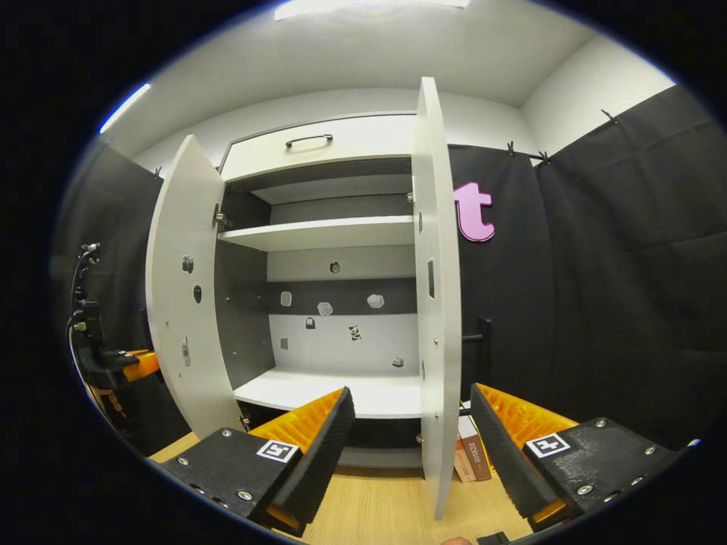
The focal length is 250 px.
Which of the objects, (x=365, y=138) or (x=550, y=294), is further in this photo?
(x=550, y=294)

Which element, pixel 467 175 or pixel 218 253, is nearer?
pixel 218 253

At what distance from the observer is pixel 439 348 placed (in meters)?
0.07

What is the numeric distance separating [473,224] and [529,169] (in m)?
0.20

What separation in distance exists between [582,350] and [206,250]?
0.50m

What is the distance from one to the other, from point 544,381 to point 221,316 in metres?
0.49

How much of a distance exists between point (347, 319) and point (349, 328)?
1.2cm

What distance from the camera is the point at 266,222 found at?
0.29m

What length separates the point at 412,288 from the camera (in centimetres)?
26.1

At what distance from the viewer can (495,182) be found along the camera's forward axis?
34.5 cm

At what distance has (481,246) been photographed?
13.34 inches

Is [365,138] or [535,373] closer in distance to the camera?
[365,138]

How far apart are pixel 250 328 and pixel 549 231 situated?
48.3cm

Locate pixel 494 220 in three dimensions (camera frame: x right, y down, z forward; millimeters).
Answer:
(207, -97, 339)

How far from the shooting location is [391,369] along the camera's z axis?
0.26m

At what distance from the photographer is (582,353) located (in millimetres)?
239

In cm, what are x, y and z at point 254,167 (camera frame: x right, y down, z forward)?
(-10.5, -10.8, 19.0)

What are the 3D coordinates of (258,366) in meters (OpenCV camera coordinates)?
(-0.130, 0.123, 0.250)

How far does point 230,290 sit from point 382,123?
22.8cm

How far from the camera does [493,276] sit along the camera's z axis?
1.089 ft

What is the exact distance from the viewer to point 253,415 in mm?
205

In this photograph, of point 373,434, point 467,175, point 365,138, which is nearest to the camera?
point 365,138

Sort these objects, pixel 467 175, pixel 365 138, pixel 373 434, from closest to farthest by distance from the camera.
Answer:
pixel 365 138
pixel 373 434
pixel 467 175
